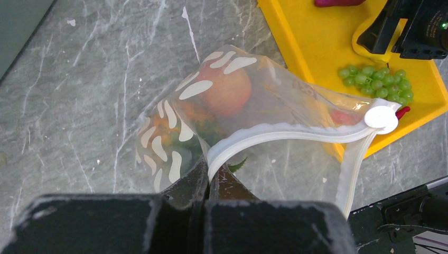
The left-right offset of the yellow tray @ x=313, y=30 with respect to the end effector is 17.4 centimeters to the right.
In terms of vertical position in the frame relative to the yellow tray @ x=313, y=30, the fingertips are further down.
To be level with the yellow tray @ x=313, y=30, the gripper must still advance 33.8 centimeters.
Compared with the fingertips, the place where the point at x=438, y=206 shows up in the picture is lower.
